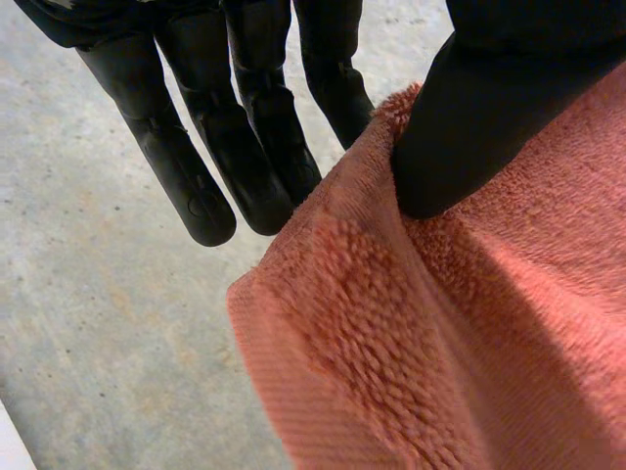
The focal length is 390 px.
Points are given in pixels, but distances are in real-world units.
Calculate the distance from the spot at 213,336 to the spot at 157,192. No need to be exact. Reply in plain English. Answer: A string stretched from the spot at 213,336 to the spot at 157,192 would measure 11 in.
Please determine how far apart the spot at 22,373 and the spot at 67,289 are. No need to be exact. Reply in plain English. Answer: The real-world distance between the spot at 22,373 and the spot at 67,289 is approximately 6 in.
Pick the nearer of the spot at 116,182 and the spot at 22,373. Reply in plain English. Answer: Out of the spot at 116,182 and the spot at 22,373, closest to the camera is the spot at 22,373.
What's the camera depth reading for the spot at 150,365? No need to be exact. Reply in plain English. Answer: Measured from the camera, the spot at 150,365 is 26 in away.
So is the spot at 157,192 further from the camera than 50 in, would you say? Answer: no
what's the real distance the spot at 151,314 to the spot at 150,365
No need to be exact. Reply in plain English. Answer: Between the spot at 151,314 and the spot at 150,365, the distance is 3 in.
